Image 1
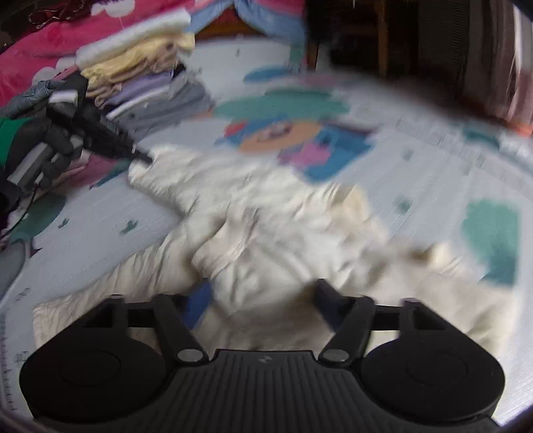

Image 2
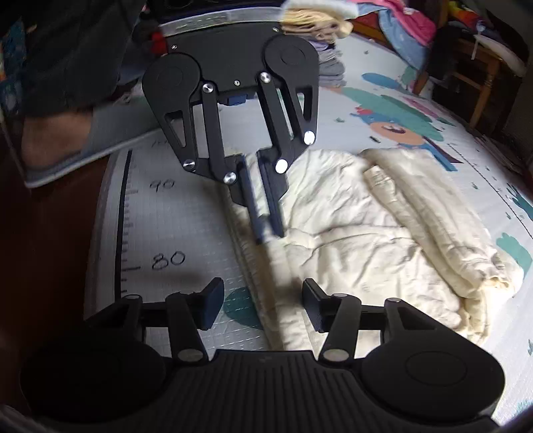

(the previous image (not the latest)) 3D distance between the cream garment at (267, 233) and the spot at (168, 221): 142 mm
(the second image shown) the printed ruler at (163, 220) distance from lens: 229 mm
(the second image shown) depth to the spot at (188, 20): 99 mm
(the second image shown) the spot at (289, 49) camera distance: 121 mm
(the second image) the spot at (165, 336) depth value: 141 mm
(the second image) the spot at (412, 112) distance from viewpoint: 668 mm
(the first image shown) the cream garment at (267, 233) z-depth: 186 mm
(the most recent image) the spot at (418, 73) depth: 929 mm
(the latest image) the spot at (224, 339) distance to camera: 160 mm
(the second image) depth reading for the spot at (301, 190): 273 mm
